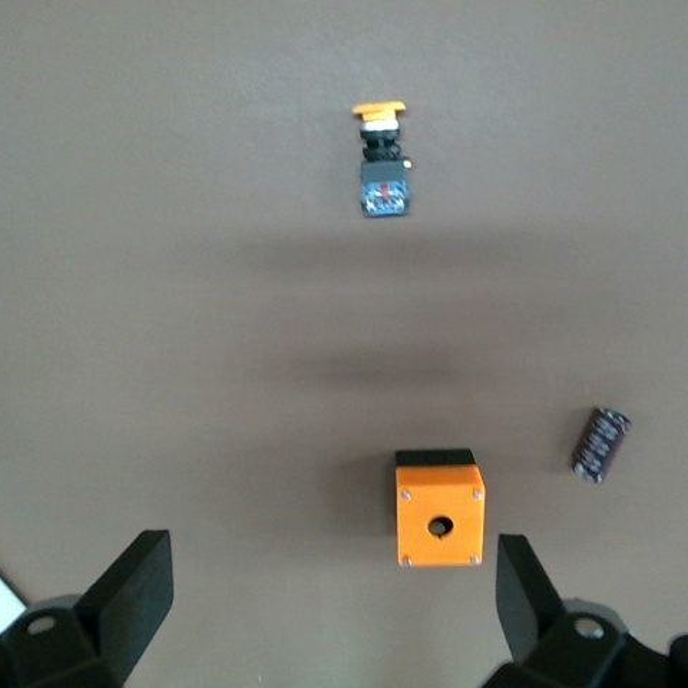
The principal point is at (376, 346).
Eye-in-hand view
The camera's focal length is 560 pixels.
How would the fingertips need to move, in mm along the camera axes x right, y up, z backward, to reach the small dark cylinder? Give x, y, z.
(206, -24, -316)

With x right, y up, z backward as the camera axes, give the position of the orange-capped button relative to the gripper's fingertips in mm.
(16, 197, -241)

